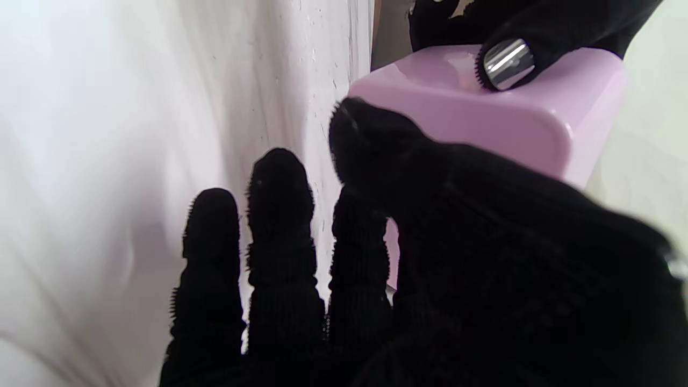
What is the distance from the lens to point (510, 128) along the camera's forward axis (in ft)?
0.266

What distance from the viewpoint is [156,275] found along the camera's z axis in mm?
137

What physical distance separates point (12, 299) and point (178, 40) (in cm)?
12.1

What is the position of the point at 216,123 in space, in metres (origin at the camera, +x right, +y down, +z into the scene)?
(-0.073, -0.041, 0.170)

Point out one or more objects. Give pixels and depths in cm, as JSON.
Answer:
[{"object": "box", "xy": [537, 123], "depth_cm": 7.7}]

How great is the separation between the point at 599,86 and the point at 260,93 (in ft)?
0.617

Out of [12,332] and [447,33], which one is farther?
[447,33]

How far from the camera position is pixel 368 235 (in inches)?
4.78

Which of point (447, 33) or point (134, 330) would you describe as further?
point (447, 33)

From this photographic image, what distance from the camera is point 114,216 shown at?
116mm

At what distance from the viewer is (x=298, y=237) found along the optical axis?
92 millimetres

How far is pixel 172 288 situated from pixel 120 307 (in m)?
0.026

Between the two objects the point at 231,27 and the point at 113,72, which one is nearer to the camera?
the point at 113,72

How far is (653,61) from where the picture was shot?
0.430 meters

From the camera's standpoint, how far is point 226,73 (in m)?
0.175

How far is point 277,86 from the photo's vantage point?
0.763ft

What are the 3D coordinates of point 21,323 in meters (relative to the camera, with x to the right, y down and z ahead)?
(-0.100, 0.040, 0.089)

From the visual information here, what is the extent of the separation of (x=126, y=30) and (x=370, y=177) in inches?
4.84
